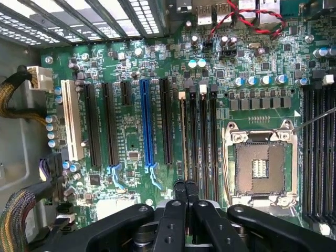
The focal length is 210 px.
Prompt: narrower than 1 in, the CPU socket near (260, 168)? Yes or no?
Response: No

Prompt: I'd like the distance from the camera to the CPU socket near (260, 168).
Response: 22 cm

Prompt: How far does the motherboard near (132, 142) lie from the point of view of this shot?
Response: 23 cm

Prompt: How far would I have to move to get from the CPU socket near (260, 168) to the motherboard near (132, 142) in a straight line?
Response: 14 cm

